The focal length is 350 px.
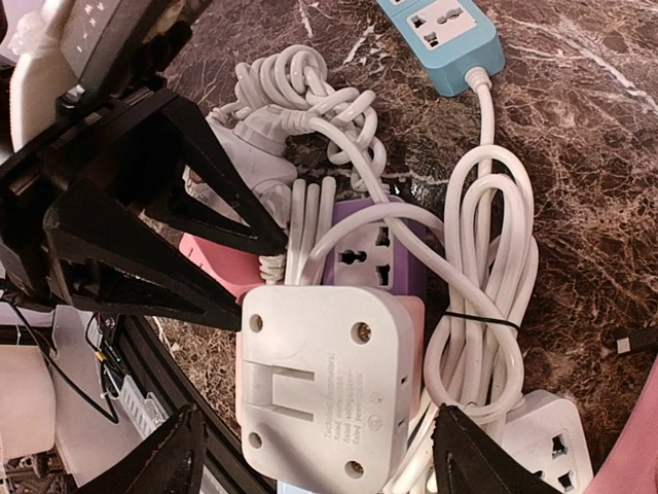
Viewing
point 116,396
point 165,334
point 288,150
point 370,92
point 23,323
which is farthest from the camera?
point 23,323

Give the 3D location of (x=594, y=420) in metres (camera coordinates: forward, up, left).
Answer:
(0.124, -0.086, -0.138)

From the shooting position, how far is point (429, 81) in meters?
0.20

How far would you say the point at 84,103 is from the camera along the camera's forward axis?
0.341 feet

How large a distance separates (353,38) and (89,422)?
2.010ft

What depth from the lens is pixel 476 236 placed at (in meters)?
0.15

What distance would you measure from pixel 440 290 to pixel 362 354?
104 millimetres

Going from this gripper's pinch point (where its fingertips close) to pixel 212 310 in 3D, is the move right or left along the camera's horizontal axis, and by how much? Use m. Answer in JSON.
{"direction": "left", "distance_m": 0.040}

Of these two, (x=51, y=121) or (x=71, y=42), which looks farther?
(x=51, y=121)

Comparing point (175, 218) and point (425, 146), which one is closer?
point (175, 218)

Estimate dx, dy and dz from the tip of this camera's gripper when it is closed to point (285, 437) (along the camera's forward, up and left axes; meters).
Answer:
(0.004, -0.006, 0.011)

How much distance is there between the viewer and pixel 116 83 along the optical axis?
78 mm

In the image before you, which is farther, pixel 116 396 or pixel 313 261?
pixel 116 396

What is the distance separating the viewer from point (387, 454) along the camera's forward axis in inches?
3.18

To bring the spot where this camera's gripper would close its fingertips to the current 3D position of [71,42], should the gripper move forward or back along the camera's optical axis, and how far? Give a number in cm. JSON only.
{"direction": "back", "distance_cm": 2.8}

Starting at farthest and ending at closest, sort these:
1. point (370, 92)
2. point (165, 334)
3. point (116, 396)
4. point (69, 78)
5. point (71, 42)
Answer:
point (116, 396)
point (165, 334)
point (370, 92)
point (69, 78)
point (71, 42)

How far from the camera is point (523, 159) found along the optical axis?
16.4cm

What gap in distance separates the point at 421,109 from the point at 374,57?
0.06 meters

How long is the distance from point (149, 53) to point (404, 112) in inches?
6.55

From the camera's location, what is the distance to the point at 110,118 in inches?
4.33

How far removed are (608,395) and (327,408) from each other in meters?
0.15

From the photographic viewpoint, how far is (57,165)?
0.297 feet

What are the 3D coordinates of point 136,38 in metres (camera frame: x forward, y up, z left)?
(0.066, 0.049, 0.043)

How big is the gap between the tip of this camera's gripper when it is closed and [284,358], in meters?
0.02

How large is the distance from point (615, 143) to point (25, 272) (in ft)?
0.89

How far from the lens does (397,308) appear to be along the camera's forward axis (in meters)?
0.09

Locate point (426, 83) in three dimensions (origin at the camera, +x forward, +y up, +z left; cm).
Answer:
(20.2, 10.5, -6.8)
